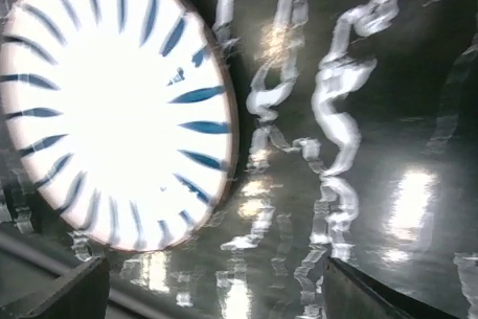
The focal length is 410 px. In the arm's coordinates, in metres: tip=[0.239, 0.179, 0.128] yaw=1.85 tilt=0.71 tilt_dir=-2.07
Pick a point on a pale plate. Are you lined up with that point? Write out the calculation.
Pale plate: at (120, 108)
Where the gripper would land if lowered vertically: (320, 178)
Gap right in the image: about -0.147 m
Gap up in the image: about 0.032 m
Image right, in the arm's axes = (cos(yaw), sin(yaw)) = (cos(1.85), sin(1.85)) = (-0.276, 0.961)
Image up, in the arm's axes = (-sin(yaw), cos(yaw)) = (-0.961, -0.276)
Move = gap right * image right + gap up * image up = -0.147 * (-0.276, 0.961) + 0.032 * (-0.961, -0.276) = (0.010, -0.150) m
Goal = tip + move = (0.239, 0.179) + (0.010, -0.150) = (0.249, 0.029) m
Length of the move = sqrt(0.010^2 + (-0.150)^2) = 0.150 m
Lined up (within 0.02 m)? 0.150 >= 0.02, so no
